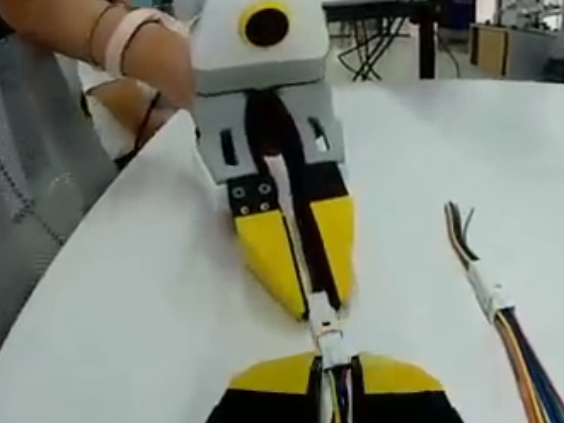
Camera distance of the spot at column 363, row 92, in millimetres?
Roughly 502 mm.
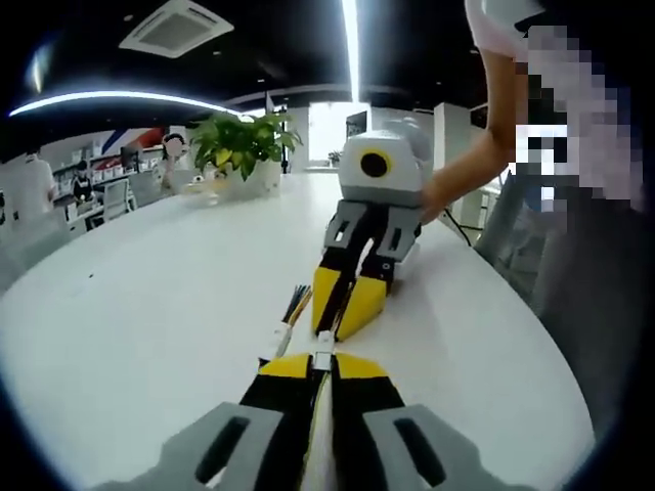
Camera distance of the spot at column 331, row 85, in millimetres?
Roughly 3563 mm.
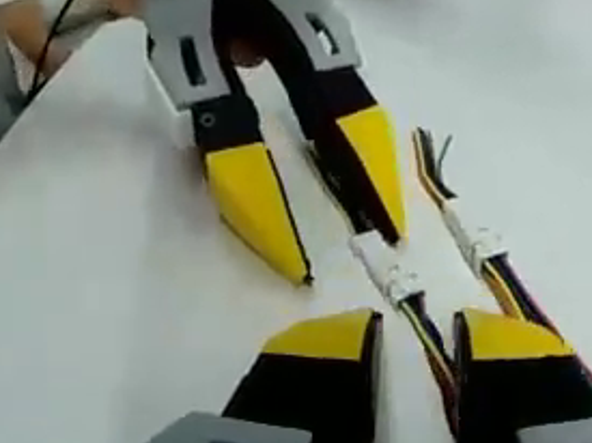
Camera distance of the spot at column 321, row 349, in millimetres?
Roughly 100 mm.
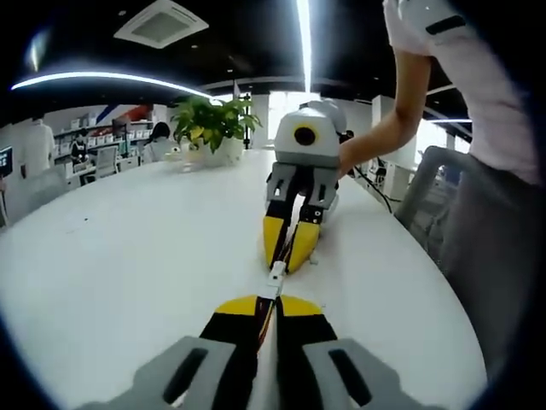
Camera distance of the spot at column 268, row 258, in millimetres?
Roughly 159 mm.
